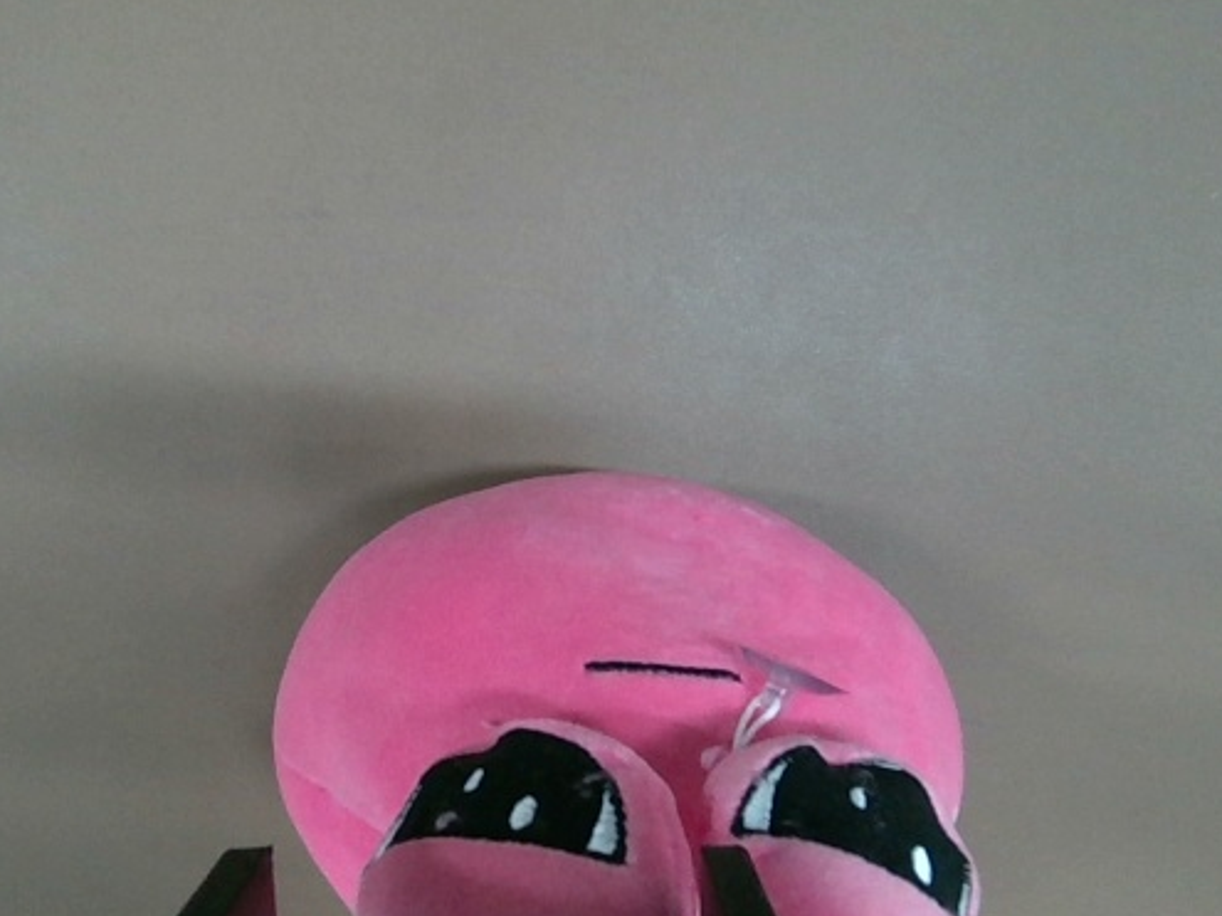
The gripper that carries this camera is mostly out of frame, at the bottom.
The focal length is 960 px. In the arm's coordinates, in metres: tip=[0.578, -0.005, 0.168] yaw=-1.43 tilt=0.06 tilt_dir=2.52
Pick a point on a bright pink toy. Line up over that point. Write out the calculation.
Bright pink toy: pixel (573, 680)
Going straight down, the gripper lands at: (486, 882)
Error right in the image ≈ 0.015 m
Error up in the image ≈ 0.020 m
Image right, in the arm's axes = (cos(yaw), sin(yaw)) = (cos(-1.43), sin(-1.43)) = (0.140, -0.990)
Image up, in the arm's axes = (-sin(yaw), cos(yaw)) = (0.990, 0.140)
Move = error right · image right + error up · image up = 0.015 · (0.140, -0.990) + 0.020 · (0.990, 0.140) = (0.022, -0.012) m
Goal = tip + move = (0.578, -0.005) + (0.022, -0.012) = (0.600, -0.017) m
Length of the move = √(0.022² + (-0.012)²) = 0.025 m
Lined up already (within 0.02 m)? 0.025 ≥ 0.02, so no
